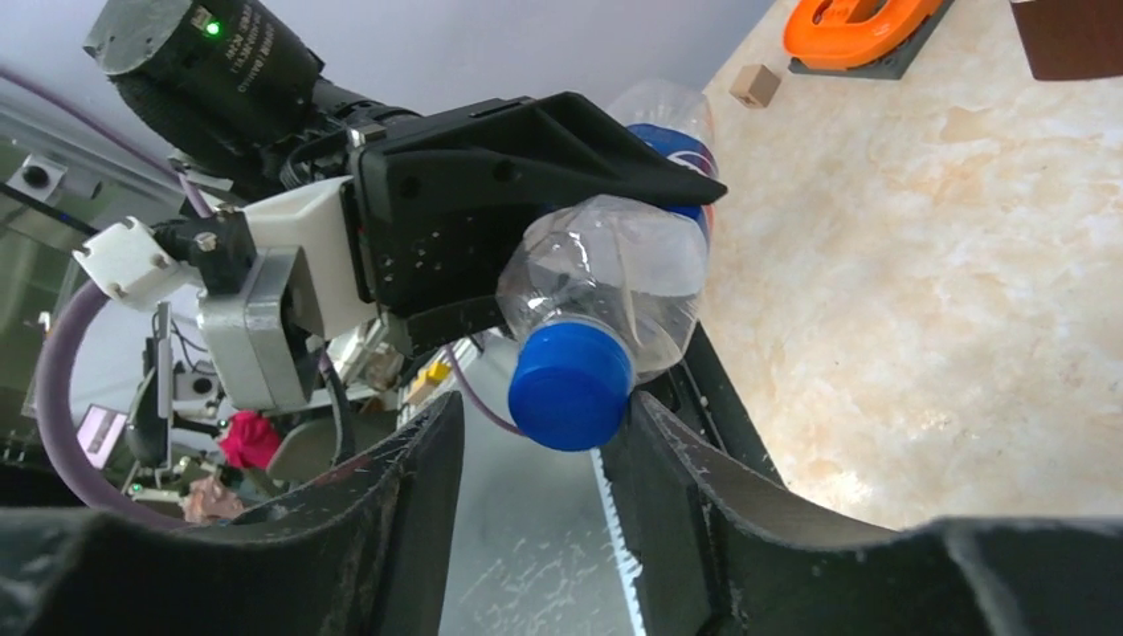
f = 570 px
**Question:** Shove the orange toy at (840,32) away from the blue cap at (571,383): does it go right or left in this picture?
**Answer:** right

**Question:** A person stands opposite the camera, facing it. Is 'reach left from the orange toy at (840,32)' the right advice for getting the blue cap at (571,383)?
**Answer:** no

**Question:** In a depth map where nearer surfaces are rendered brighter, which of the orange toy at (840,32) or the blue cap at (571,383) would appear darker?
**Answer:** the orange toy

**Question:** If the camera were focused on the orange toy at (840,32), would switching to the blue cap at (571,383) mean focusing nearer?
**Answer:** yes

